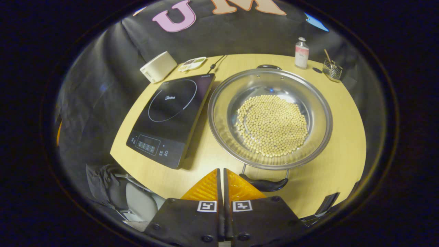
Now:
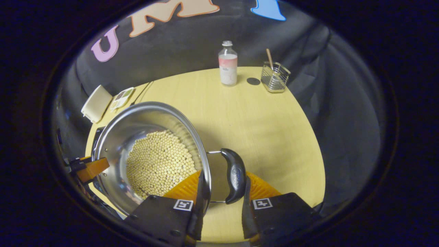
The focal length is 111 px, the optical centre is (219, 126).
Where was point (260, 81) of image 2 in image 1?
[322, 72]
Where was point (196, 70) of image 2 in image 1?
[270, 53]
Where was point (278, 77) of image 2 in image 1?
[335, 70]
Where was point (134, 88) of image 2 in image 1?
[206, 58]
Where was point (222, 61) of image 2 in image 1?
[299, 49]
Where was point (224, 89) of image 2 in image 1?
[298, 70]
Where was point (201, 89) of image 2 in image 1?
[281, 67]
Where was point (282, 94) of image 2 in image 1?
[338, 84]
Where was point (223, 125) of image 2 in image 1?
hidden
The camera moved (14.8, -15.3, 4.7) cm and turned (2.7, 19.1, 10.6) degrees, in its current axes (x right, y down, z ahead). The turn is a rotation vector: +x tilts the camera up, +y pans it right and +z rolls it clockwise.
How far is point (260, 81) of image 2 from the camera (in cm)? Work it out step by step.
Same point in image 1: (322, 72)
Lens distortion: too large to triangulate
Depth by eye: about 40.8 cm
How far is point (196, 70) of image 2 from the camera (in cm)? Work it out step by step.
Same point in image 1: (270, 53)
Lens distortion: too large to triangulate
Depth by eye: about 47.9 cm
